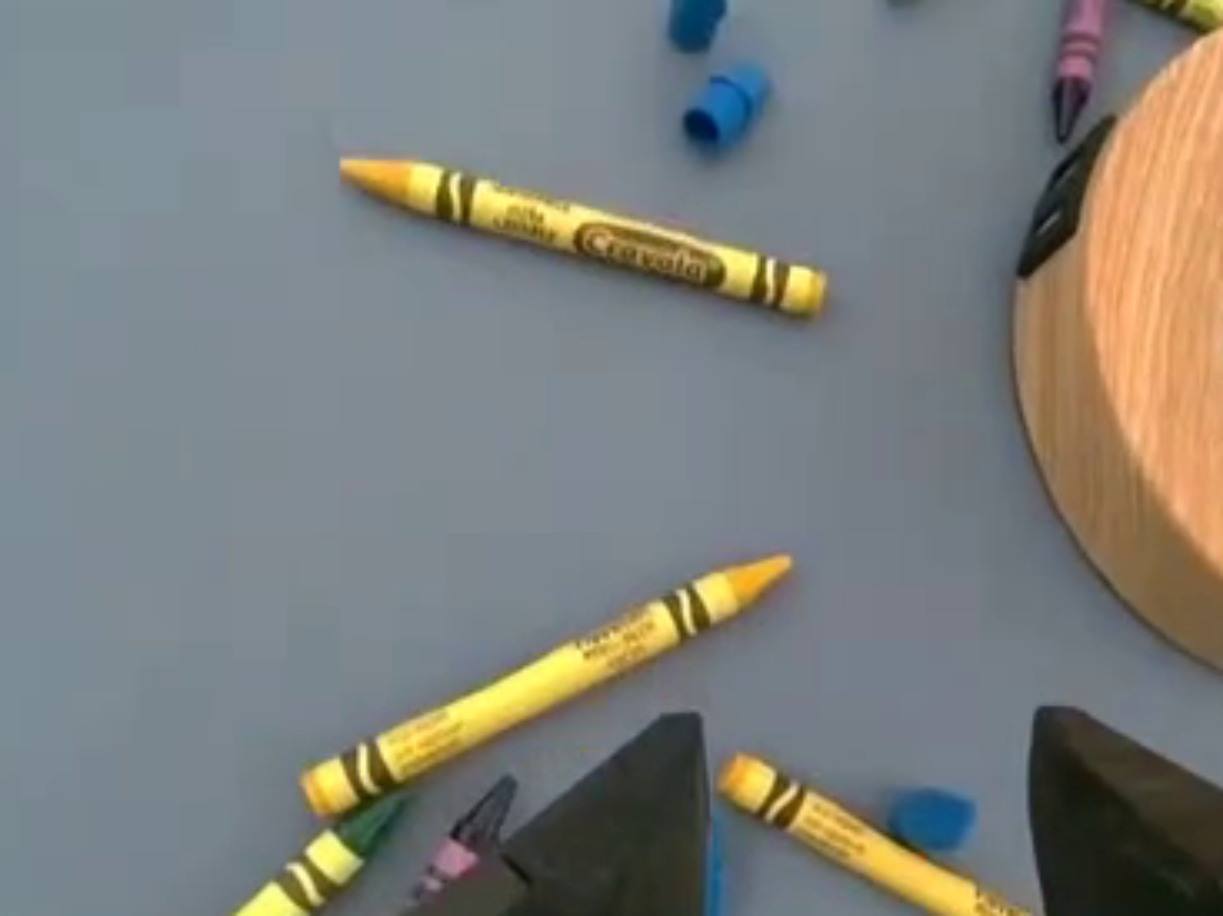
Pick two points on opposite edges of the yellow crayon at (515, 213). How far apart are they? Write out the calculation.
Physical size ≈ 9.3 cm
Edge pixels: (340, 166), (826, 297)
Apparent size = √((826 - 340)² + (297 - 166)²) = 503 px
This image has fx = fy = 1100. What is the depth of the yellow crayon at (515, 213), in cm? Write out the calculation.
Depth = focal length · physical size / apparent size = 1100 · 9.3 / 503 = 20.3 cm
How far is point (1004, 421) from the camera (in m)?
0.226
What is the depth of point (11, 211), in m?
0.192
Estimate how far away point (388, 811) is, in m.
0.182
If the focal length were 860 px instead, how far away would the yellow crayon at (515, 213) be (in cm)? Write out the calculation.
Depth = focal length · physical size / apparent size = 860 · 9.3 / 503 = 15.9 cm
